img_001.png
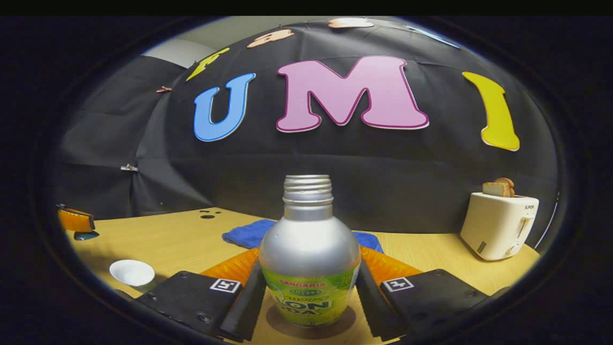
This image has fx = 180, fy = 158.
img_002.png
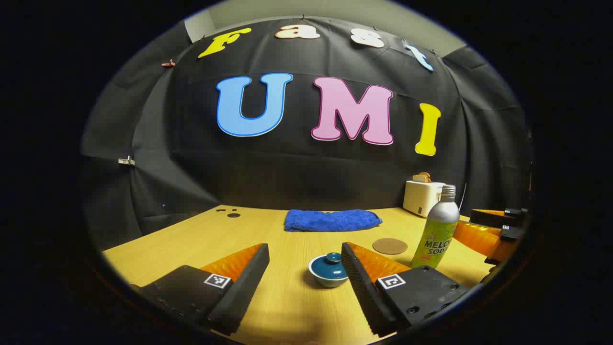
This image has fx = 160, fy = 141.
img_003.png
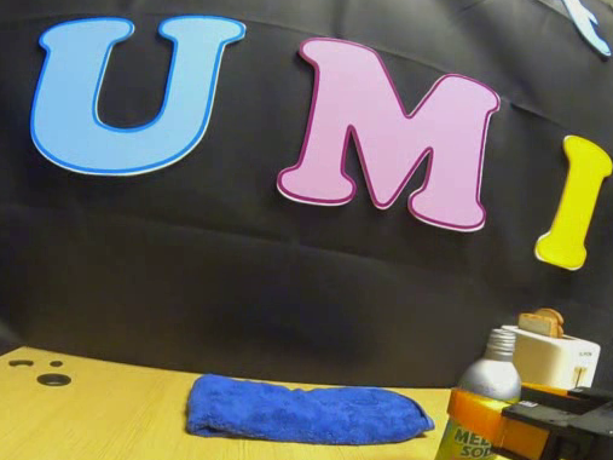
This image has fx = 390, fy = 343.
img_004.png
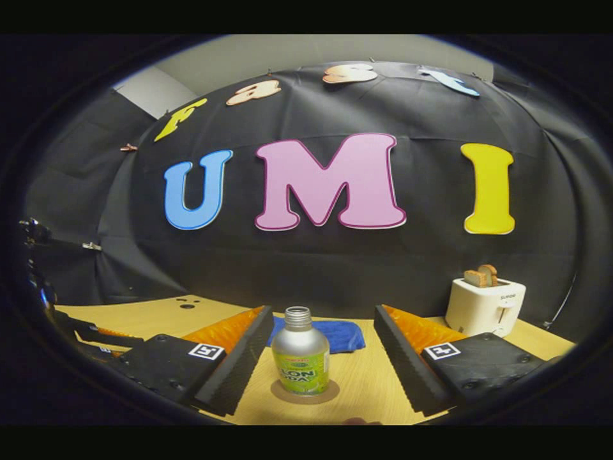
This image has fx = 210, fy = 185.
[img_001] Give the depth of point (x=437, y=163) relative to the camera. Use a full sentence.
Point (x=437, y=163) sits 30.6 cm from the camera.
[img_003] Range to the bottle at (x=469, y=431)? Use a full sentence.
Relative to the camera, the bottle at (x=469, y=431) sits at a depth of 28.9 cm.
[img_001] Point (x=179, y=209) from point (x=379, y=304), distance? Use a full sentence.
Between point (x=179, y=209) and point (x=379, y=304), the distance is 77.8 cm.
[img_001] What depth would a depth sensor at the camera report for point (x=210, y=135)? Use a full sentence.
Looking through the camera, point (x=210, y=135) is about 49.8 cm away.
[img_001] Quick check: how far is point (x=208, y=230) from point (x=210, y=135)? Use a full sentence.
Point (x=208, y=230) and point (x=210, y=135) sit about 35.0 cm from each other.
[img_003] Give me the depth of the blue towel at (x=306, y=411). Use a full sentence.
The blue towel at (x=306, y=411) appears at a camera distance of 47.1 cm.
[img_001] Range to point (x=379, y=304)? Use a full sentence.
Point (x=379, y=304) sits 5.5 cm from the camera.
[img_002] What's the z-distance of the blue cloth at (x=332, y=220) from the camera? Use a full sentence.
As far as I can tell, the blue cloth at (x=332, y=220) is 51.8 cm from the camera.
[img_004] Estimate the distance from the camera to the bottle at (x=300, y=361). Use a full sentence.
The bottle at (x=300, y=361) lies at roughly 17.2 cm from the camera.
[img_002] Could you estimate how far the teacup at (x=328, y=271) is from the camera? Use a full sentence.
The teacup at (x=328, y=271) lies at roughly 18.5 cm from the camera.
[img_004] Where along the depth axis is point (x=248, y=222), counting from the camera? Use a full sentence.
In camera coordinates, point (x=248, y=222) has a depth of 53.1 cm.
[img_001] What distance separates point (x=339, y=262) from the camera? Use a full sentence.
Along the camera's viewing axis, point (x=339, y=262) is 8.3 cm out.
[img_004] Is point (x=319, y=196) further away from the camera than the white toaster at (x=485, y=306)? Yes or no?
yes
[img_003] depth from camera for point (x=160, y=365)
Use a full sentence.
The z-distance from the camera to point (x=160, y=365) is 58.8 cm.
